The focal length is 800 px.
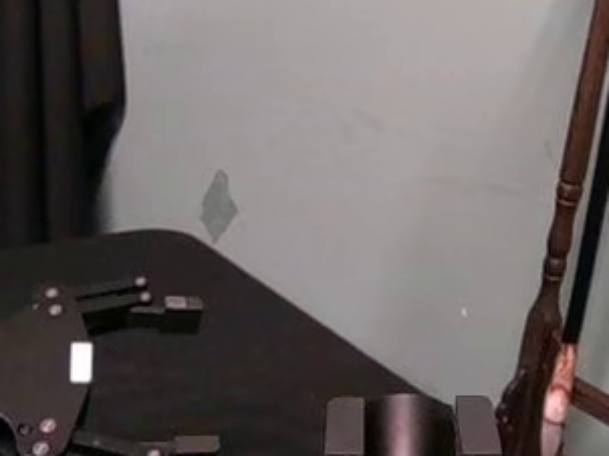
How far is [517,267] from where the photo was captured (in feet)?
1.685

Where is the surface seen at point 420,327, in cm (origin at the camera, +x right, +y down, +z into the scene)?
(8.8, 7.5, 60.0)

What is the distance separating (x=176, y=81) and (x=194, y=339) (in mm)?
337

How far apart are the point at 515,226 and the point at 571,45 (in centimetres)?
12.3

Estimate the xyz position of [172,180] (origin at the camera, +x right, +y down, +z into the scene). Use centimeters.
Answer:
(-14.8, -5.5, 91.8)

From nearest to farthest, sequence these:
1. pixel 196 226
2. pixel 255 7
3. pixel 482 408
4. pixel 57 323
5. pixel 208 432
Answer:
pixel 482 408 → pixel 57 323 → pixel 208 432 → pixel 255 7 → pixel 196 226

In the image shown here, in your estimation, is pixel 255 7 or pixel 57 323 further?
pixel 255 7

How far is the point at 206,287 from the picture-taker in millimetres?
742

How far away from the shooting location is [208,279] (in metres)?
0.762

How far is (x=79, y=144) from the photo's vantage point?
1018 mm

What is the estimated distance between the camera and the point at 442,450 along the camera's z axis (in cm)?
15.0

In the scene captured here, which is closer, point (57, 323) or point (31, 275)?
point (57, 323)

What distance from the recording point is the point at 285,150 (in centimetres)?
71.6

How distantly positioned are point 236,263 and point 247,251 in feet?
0.081

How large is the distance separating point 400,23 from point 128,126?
51.8 cm

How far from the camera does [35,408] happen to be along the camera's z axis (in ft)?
1.060

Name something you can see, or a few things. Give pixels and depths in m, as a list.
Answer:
- tall dark wooden brush rack (585, 109): 0.367 m

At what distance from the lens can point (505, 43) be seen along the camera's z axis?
492mm
